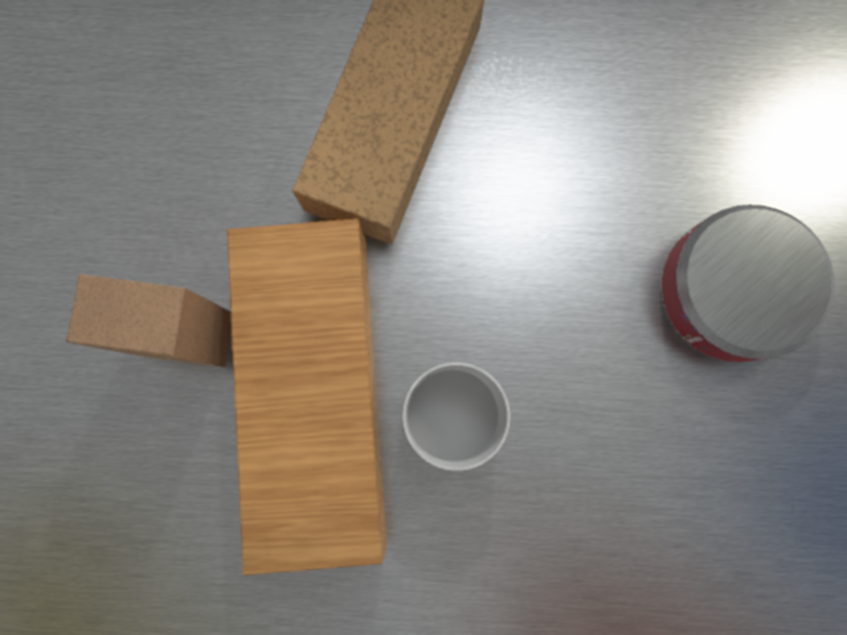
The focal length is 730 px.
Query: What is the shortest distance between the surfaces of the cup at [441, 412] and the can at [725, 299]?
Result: Approximately 11 cm
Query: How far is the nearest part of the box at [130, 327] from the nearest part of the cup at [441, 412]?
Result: Approximately 11 cm
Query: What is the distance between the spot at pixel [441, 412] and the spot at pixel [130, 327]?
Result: Approximately 17 cm
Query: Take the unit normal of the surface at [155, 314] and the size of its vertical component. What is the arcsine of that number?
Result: Approximately 90°
